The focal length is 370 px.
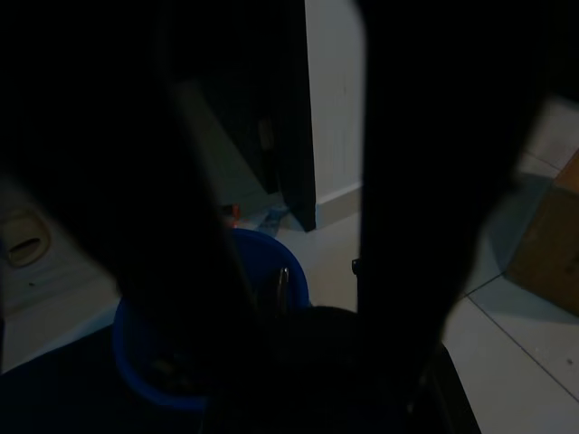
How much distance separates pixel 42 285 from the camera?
2.899ft

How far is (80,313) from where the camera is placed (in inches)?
32.51

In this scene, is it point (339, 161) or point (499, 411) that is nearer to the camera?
point (499, 411)

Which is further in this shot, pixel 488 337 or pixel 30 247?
pixel 30 247

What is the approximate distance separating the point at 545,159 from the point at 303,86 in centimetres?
77.8

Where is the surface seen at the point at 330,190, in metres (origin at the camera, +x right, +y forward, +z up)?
(0.099, 0.858, 0.056)

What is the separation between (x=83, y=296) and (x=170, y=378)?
46.8cm

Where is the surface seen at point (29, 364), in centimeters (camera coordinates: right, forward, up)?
(-53.7, 75.7, -31.3)

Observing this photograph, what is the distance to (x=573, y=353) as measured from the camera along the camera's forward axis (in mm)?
690

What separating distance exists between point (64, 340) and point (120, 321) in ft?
1.308

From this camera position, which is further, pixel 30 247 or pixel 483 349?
pixel 30 247

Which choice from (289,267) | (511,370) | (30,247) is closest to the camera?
(289,267)

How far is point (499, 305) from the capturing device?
76.7cm

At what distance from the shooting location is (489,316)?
752 mm

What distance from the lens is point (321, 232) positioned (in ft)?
2.958

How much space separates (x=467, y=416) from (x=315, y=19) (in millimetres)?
627

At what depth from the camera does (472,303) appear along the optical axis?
775mm

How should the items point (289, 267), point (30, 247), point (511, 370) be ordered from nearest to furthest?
point (289, 267)
point (511, 370)
point (30, 247)

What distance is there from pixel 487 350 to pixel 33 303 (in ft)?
3.279

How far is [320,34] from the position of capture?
0.607 m

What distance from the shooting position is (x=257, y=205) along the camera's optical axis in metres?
0.980

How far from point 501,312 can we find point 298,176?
20.22 inches

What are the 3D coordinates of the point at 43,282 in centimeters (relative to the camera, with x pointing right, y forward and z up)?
(-59.7, 88.9, -16.7)
